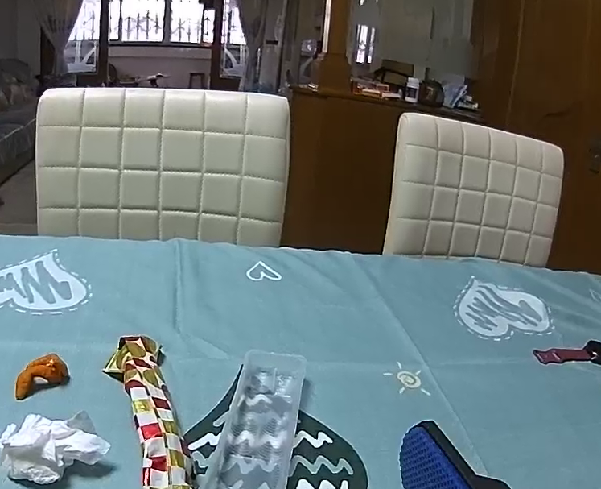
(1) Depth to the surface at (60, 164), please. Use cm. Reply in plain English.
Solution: 69.4 centimeters or so.
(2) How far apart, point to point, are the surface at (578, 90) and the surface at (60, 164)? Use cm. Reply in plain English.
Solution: About 176.1 centimeters apart.
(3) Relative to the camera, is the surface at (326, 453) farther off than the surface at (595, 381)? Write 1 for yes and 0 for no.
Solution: 0
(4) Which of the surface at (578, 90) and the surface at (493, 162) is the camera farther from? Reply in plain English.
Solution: The surface at (578, 90) is deeper.
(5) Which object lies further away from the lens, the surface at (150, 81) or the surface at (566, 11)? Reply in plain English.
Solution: the surface at (150, 81)
